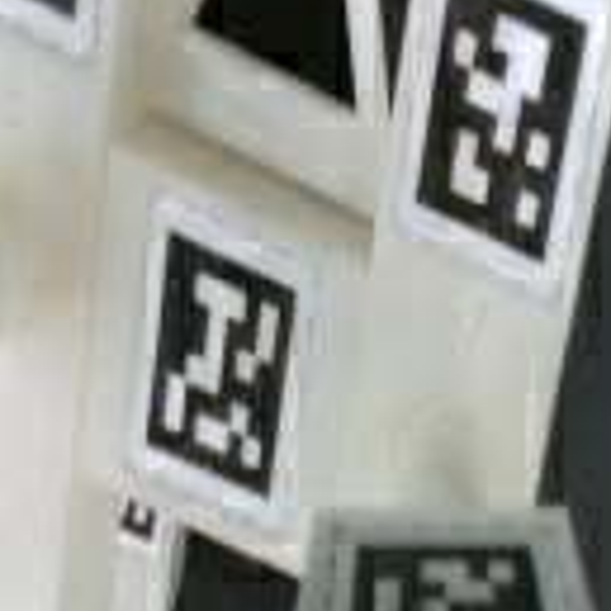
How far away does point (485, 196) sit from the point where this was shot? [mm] Roughly 111 mm from the viewpoint.
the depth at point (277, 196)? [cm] The depth is 12.3 cm.
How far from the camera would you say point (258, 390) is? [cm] Roughly 12.3 cm.
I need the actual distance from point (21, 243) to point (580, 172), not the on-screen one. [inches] Just about 3.4 in.
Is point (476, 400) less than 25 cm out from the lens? yep
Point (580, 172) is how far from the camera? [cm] Estimated at 10.8 cm.
